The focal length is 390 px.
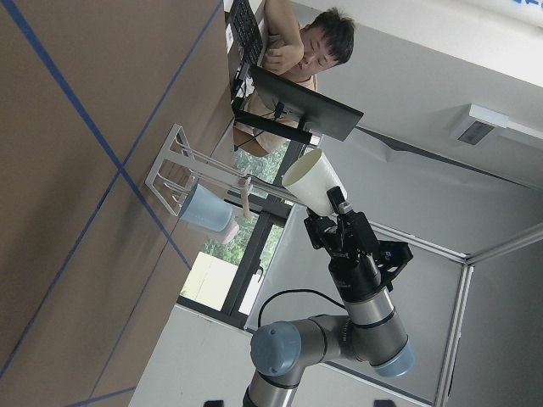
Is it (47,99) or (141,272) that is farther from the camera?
(141,272)

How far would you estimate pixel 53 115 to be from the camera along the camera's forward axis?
428 millimetres

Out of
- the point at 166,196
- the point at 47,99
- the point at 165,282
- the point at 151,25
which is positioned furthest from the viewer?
the point at 165,282

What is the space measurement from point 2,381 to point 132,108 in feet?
1.347

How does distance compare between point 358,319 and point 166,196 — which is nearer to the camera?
point 358,319

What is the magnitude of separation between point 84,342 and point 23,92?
0.511 metres

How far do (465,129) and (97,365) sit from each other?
8.193 feet

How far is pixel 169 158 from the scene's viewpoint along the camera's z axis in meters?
0.737

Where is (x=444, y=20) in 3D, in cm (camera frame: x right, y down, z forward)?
(97.1, -104.5, 221.9)

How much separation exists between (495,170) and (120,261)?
295.9 cm

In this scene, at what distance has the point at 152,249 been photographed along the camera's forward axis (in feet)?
2.961

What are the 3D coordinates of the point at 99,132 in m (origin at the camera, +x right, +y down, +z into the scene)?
(-0.229, -0.097, 0.525)

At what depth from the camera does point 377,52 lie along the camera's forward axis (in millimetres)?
2335

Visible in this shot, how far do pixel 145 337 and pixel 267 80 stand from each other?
30.99 inches

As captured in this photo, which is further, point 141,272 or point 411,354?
point 141,272

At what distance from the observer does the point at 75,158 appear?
0.495m

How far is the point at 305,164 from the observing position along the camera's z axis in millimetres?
630

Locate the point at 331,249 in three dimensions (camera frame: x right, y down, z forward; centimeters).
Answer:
(9.9, 7.4, 66.1)

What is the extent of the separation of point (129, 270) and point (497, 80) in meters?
2.263

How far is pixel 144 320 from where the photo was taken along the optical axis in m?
1.043

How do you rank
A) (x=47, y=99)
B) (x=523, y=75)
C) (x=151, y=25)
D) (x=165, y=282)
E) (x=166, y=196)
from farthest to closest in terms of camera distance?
1. (x=523, y=75)
2. (x=165, y=282)
3. (x=166, y=196)
4. (x=151, y=25)
5. (x=47, y=99)

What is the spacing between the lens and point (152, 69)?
601mm

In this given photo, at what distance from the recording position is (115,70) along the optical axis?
0.509 m
